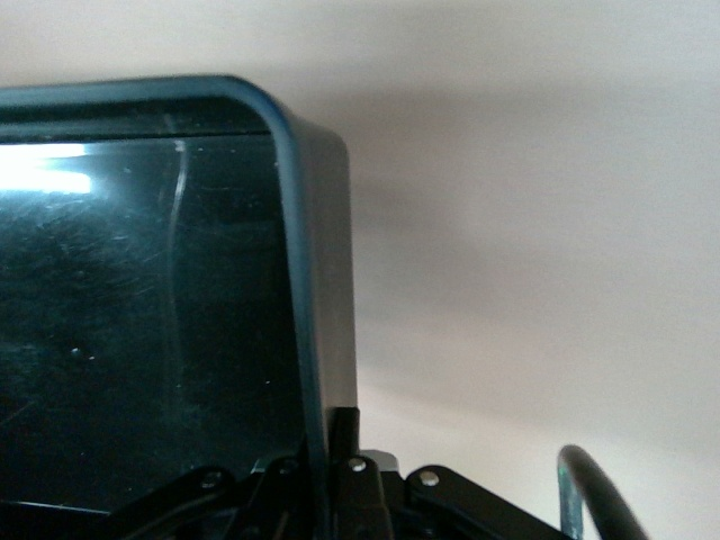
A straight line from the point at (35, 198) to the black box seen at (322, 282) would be 171 mm long.
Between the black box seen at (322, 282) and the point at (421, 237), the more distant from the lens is the point at (421, 237).
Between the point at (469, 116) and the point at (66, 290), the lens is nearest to the point at (66, 290).
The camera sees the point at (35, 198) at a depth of 203 mm.
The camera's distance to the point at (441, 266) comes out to 337 mm.
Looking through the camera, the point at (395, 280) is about 360 mm away.
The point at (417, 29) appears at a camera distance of 259 mm.
